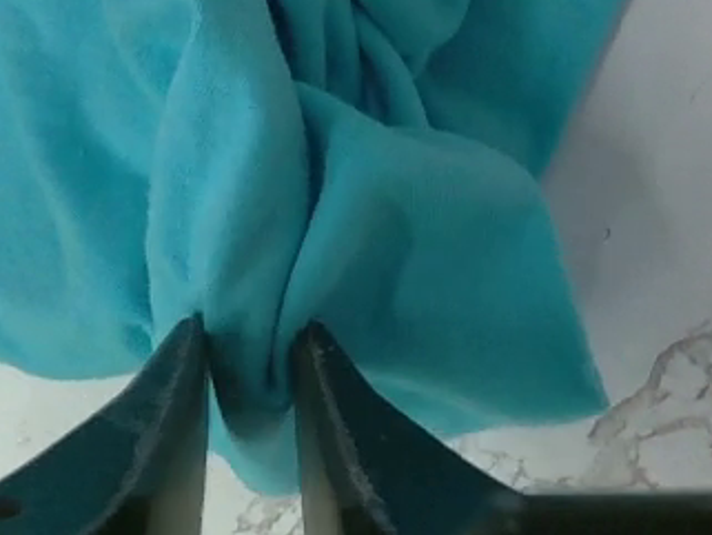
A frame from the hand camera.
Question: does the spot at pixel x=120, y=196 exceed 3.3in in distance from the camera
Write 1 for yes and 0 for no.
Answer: 1

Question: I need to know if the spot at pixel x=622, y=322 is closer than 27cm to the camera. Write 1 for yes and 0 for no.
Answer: 1

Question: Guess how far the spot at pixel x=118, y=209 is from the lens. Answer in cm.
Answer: Roughly 16.4cm.

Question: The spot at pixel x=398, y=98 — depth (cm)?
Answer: 15.7cm from the camera.

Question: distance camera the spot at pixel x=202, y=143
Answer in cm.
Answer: Its depth is about 13.3cm.

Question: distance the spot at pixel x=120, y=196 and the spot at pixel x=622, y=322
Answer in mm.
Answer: Roughly 99mm.

